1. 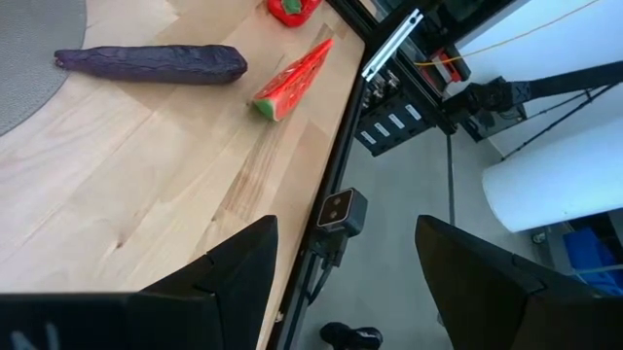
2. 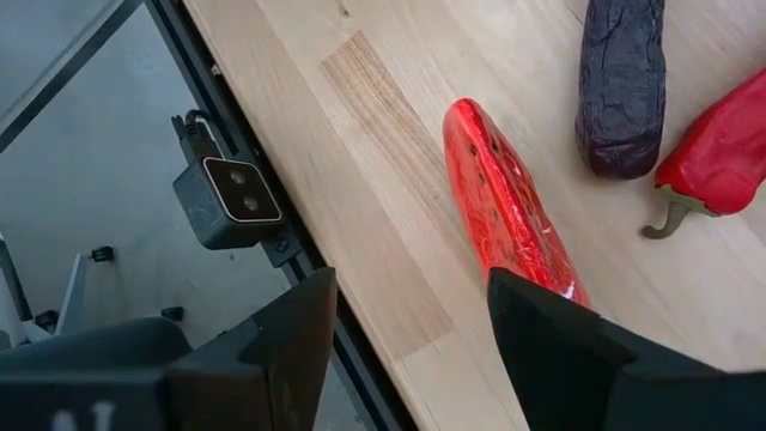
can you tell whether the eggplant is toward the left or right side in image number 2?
Right
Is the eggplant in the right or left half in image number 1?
Left
